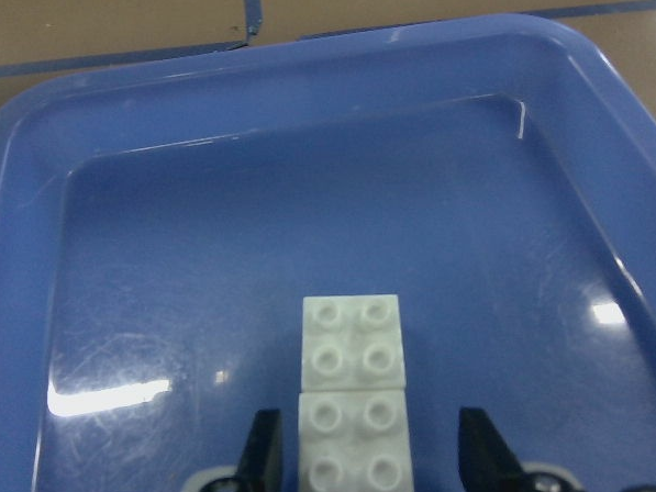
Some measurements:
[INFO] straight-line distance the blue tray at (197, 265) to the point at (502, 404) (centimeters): 12.2
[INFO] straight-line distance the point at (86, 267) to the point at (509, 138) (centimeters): 18.9
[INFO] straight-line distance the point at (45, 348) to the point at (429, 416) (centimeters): 13.5
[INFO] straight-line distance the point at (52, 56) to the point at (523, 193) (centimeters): 25.0
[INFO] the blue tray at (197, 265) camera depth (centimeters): 19.9
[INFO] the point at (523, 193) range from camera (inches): 8.5
